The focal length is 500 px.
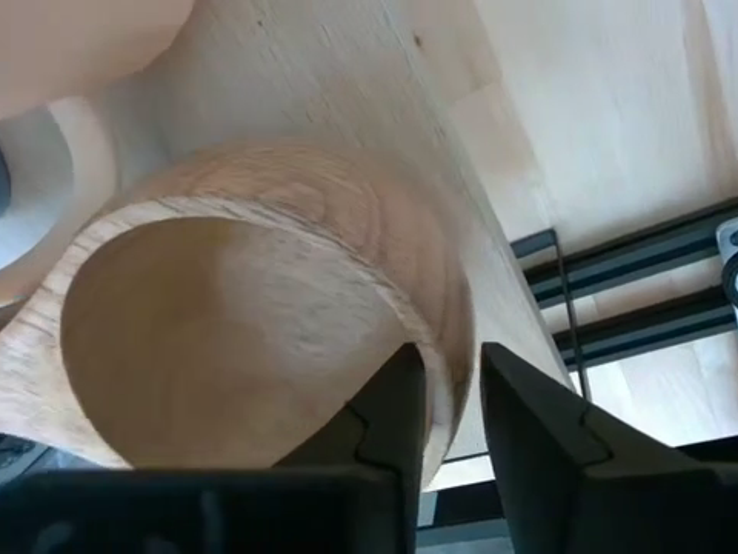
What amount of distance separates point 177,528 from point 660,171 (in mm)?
286

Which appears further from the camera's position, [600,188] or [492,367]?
[600,188]

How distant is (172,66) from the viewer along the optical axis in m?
0.138

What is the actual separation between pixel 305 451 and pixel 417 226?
0.197ft

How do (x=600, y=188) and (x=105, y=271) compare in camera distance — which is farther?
(x=600, y=188)

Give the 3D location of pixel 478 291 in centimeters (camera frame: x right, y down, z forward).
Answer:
(3.4, 0.4, 15.0)

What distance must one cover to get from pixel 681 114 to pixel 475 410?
187 millimetres

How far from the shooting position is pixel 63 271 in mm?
102

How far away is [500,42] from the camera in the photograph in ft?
0.798

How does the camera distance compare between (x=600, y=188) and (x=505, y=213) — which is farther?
(x=505, y=213)

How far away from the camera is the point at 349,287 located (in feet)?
0.436

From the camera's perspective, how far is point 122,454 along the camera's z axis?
0.126 m

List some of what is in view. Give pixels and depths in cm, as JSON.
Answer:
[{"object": "mug", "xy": [222, 354], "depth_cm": 14.8}]

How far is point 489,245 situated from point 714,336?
0.737ft

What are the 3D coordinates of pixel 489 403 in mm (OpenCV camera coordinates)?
(23, 24, 93)

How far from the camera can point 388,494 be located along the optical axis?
1.98 inches

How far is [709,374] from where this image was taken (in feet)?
0.965

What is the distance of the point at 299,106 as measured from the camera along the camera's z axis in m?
0.135
